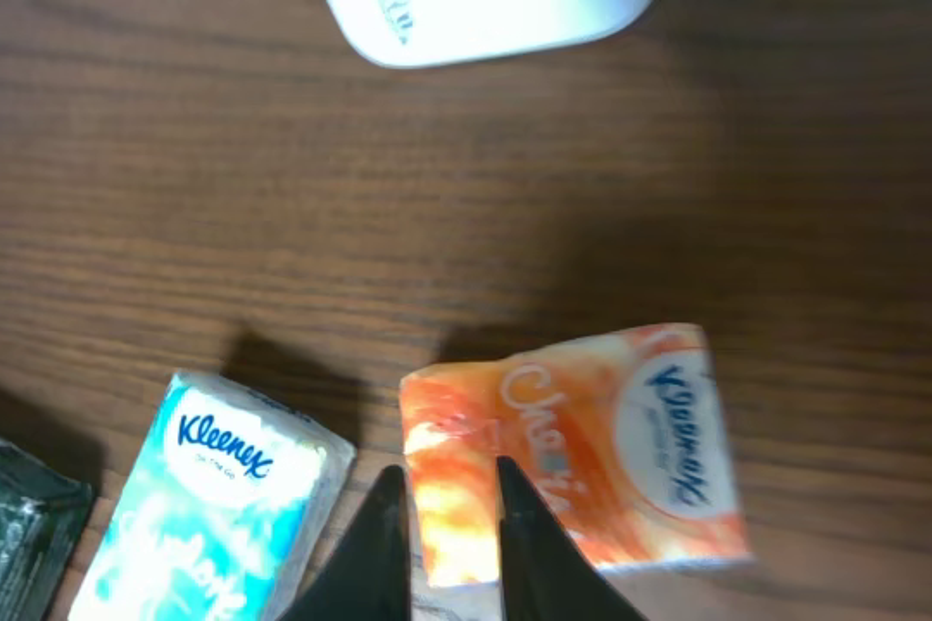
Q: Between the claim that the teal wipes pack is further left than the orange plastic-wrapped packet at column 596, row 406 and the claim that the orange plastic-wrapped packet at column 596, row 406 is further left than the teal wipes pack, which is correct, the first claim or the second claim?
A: The first claim.
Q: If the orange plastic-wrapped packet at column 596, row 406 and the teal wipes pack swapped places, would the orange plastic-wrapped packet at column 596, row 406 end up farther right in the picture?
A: No.
